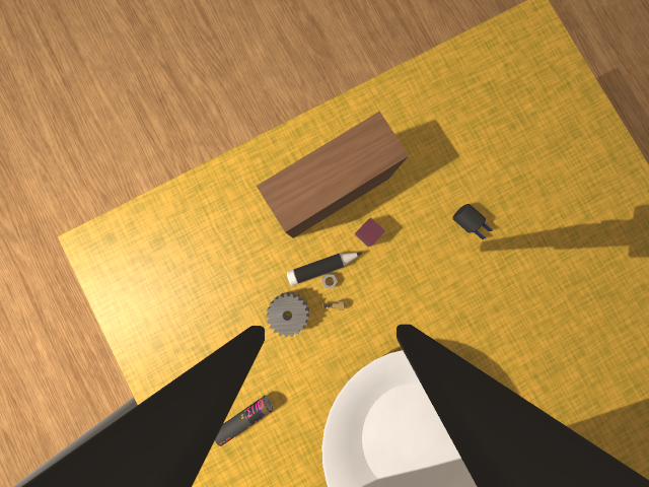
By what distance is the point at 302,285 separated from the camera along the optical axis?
29.7cm

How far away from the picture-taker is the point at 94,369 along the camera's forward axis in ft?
2.979

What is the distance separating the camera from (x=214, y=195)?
30.2cm

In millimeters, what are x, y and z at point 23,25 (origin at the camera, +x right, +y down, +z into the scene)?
(-1197, -866, 983)

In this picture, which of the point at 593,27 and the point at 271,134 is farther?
the point at 593,27

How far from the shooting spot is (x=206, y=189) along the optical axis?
0.302 m

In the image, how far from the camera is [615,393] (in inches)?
11.61

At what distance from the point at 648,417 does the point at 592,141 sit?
34.0cm

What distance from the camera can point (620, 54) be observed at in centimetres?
101.6

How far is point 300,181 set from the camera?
0.234 meters

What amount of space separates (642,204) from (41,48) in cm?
181.4

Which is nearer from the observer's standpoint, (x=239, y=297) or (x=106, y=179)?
(x=239, y=297)

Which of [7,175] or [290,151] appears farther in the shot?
[7,175]

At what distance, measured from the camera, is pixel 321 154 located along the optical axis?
0.774 feet

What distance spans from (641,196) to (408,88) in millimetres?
323

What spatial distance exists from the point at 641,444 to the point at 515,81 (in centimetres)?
46.5

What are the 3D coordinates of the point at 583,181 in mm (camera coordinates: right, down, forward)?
(326, -78, 310)
